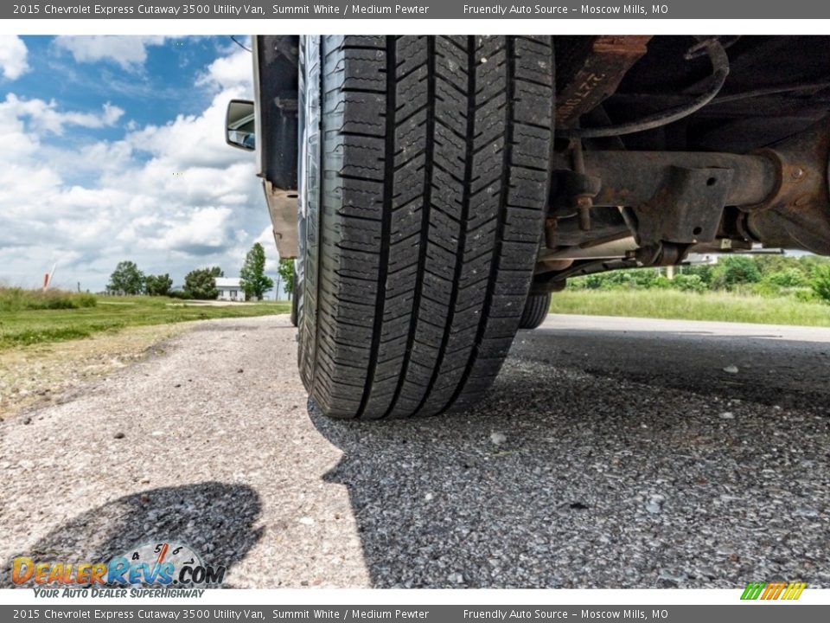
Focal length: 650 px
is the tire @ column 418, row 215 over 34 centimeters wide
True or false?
False
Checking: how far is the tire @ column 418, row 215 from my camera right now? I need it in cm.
68.6
